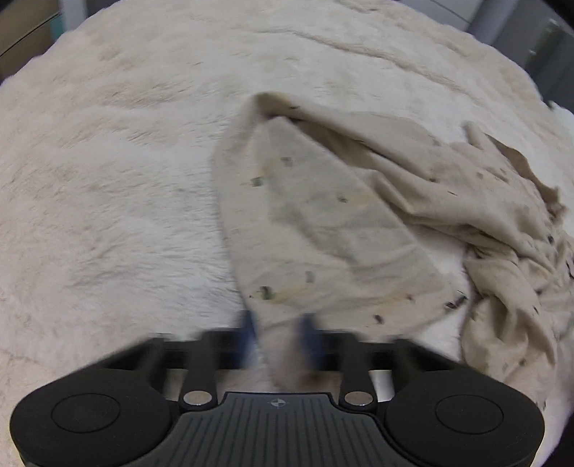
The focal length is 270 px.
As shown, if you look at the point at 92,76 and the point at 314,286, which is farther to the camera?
the point at 92,76

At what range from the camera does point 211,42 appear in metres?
0.298

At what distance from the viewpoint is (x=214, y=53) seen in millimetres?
281

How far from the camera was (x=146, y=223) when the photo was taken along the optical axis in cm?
16.8

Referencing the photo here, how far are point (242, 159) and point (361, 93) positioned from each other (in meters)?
0.224

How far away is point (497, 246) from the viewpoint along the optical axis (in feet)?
0.663

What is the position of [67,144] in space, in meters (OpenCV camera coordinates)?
(-0.204, -0.090, 0.184)

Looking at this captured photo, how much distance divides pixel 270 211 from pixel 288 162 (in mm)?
41

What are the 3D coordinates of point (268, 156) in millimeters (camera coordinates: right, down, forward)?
(-14, -58, 200)

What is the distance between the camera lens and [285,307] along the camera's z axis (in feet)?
0.498

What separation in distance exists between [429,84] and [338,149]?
389mm

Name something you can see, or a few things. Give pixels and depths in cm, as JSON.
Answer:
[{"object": "fluffy cream blanket", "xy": [107, 179], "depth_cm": 17.6}, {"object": "beige garment", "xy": [324, 223], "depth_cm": 17.3}]

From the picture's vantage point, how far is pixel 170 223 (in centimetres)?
17.2

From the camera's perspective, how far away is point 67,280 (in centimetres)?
13.3

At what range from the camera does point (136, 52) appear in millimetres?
261

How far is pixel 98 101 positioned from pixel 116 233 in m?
0.184

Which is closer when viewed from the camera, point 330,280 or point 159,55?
point 330,280

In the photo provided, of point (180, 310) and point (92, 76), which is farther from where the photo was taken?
point (92, 76)
